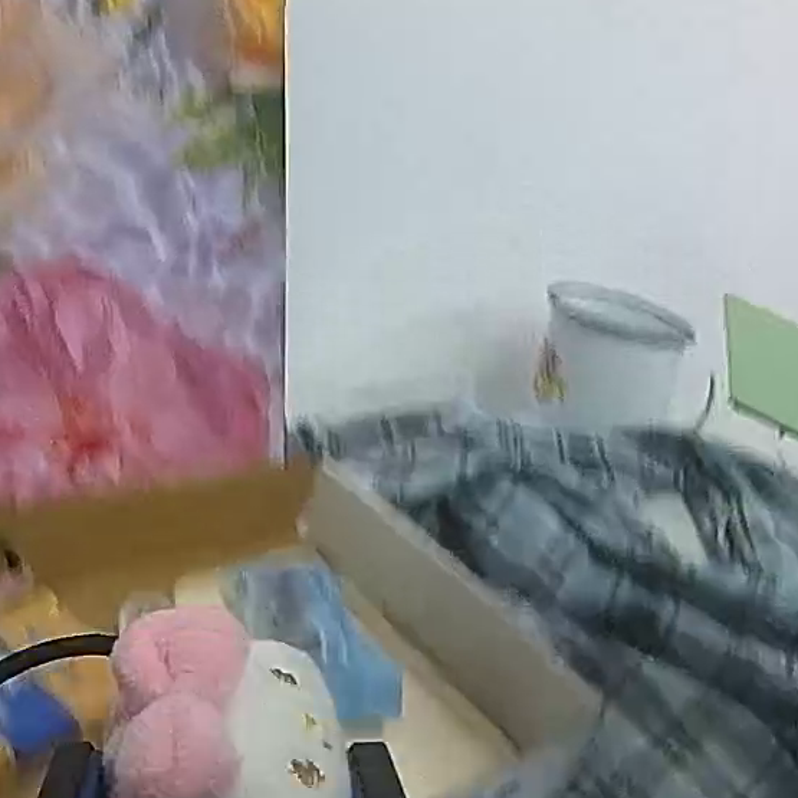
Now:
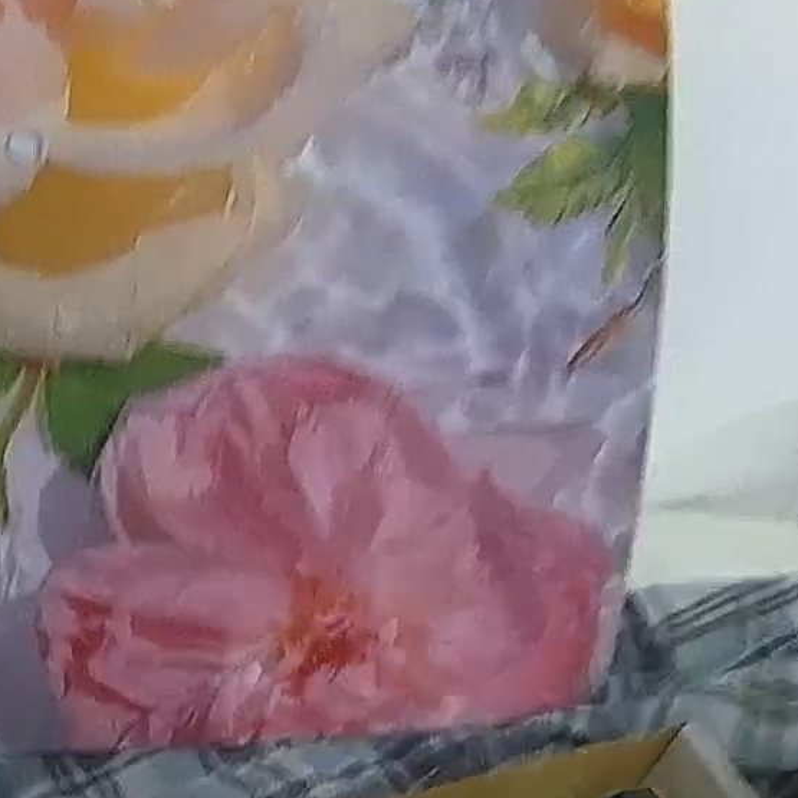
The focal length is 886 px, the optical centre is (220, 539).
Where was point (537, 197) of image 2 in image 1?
[196, 159]
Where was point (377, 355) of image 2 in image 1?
[103, 257]
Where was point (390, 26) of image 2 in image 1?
[105, 66]
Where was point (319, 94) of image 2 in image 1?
[65, 109]
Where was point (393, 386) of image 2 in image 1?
[113, 275]
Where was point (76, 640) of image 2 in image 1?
out of view
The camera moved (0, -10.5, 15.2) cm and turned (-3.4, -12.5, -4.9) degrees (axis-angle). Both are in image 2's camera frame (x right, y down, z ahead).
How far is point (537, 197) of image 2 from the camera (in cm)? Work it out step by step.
In image 1: (196, 159)
Lens distortion: too large to triangulate
Estimated depth ≈ 22.5 cm
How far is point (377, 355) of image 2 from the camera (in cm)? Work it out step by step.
In image 1: (103, 257)
Lens distortion: too large to triangulate
Estimated depth ≈ 23.6 cm
